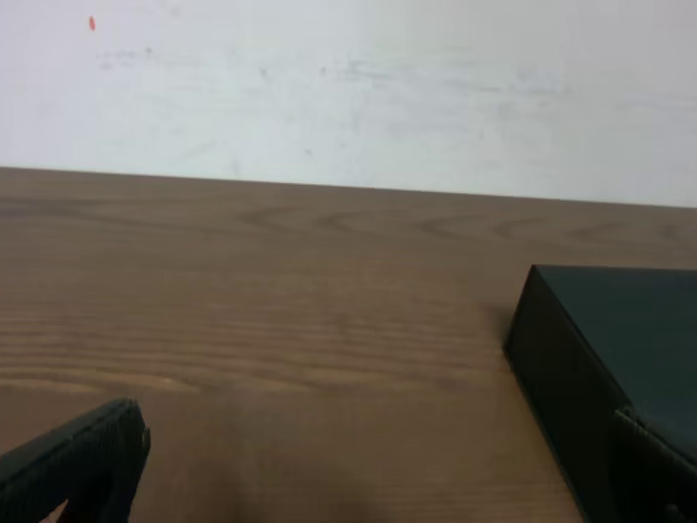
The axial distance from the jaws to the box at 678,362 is 14 cm.
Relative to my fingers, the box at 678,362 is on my right.
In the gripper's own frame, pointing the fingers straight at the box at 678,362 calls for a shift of 17 cm to the right and 9 cm down.
